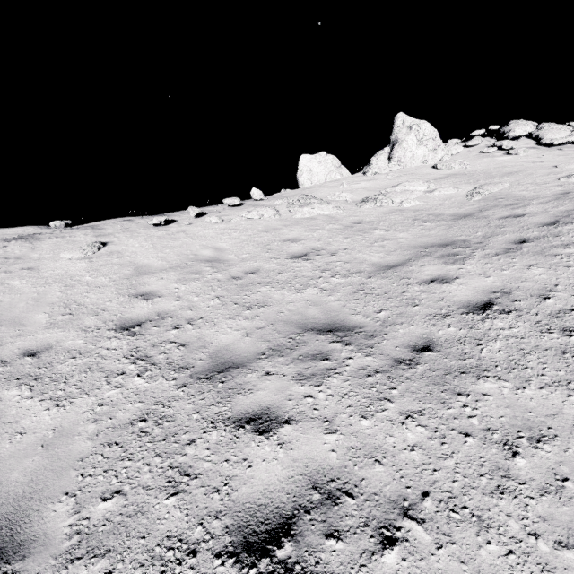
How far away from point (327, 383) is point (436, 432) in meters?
1.21

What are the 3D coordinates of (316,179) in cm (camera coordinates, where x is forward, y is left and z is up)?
(1917, -195, 716)

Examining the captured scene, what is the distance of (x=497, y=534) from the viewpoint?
6.32 ft

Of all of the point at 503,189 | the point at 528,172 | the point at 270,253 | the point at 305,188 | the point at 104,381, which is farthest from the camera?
the point at 305,188

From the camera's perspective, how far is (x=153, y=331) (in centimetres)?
497

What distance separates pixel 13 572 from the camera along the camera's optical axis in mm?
2090

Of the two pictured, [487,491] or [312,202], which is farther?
[312,202]

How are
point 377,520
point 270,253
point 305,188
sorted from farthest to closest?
1. point 305,188
2. point 270,253
3. point 377,520

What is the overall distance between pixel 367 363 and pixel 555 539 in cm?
206

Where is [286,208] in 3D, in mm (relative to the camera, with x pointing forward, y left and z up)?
(11383, 18, 3112)

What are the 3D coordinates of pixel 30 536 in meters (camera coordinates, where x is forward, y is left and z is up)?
(2.30, 2.06, -2.01)

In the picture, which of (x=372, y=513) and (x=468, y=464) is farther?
(x=468, y=464)

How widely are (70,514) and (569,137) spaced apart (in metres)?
18.2

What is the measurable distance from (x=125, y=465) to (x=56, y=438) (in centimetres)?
109

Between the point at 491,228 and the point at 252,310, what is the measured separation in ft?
20.5

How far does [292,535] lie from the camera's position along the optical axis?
82.2 inches

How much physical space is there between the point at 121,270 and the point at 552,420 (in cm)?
822

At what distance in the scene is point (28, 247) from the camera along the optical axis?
906cm

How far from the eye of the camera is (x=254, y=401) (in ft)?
11.0

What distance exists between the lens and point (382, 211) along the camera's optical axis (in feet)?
32.6

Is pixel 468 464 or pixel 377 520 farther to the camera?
pixel 468 464

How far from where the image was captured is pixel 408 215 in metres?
9.20

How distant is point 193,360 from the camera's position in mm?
4297
